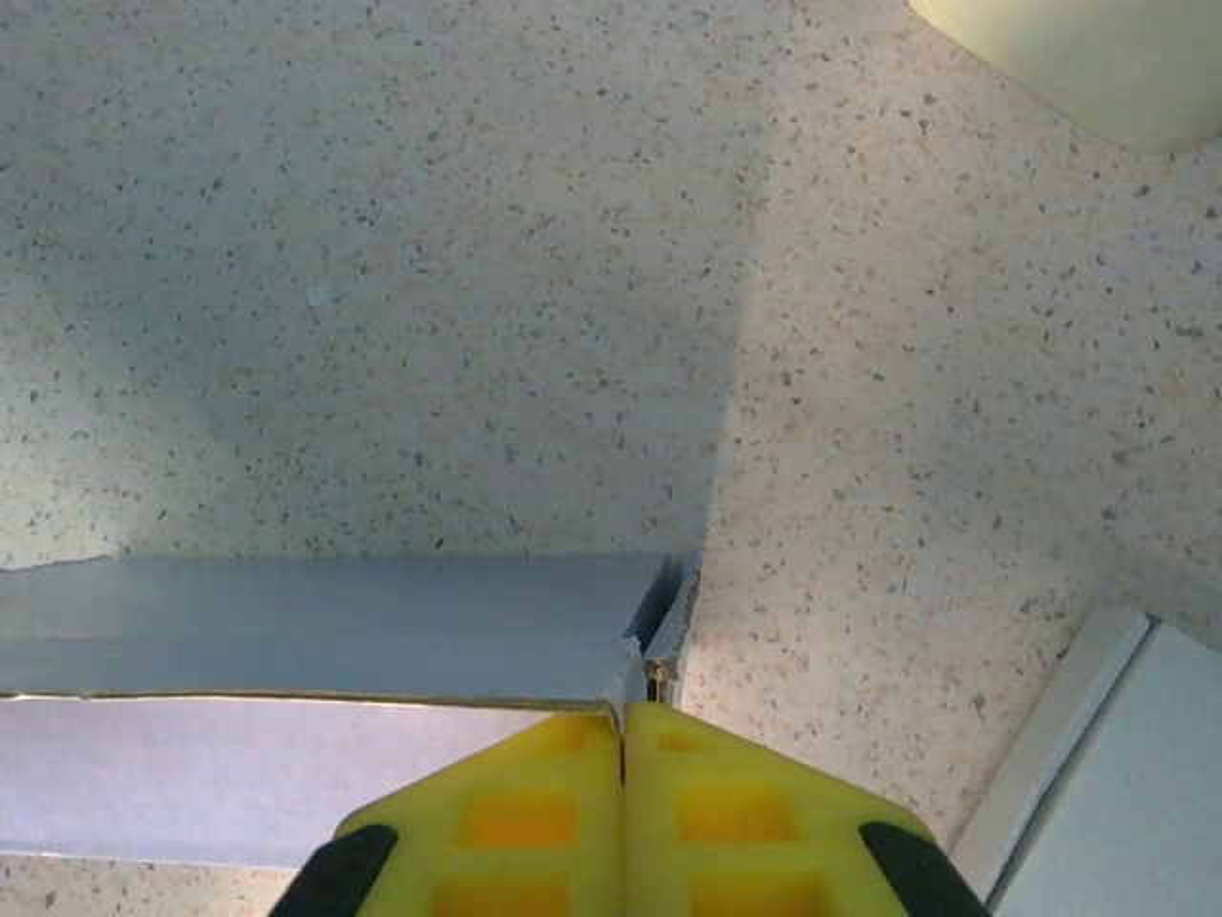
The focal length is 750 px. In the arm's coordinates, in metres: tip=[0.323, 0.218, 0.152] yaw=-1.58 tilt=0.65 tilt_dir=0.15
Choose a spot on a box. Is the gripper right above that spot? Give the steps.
Box: at (1096, 820)
Spot straight below the gripper: (677, 659)
Error right in the picture ≈ 0.102 m
Error up in the picture ≈ -0.037 m
Picture right, in the arm's axes = (cos(yaw), sin(yaw)) = (cos(-1.58), sin(-1.58)) = (-0.009, -1.000)
Picture up, in the arm's axes = (-sin(yaw), cos(yaw)) = (1.000, -0.009)
Move = error right * picture right + error up * picture up = 0.102 * (-0.009, -1.000) + (-0.037) * (1.000, -0.009) = (-0.038, -0.102) m
Goal = tip + move = (0.323, 0.218) + (-0.038, -0.102) = (0.285, 0.116) m
Distance to move = sqrt((-0.038)^2 + (-0.102)^2) = 0.109 m
Lined up (within 0.02 m)? 0.109 >= 0.02, so no
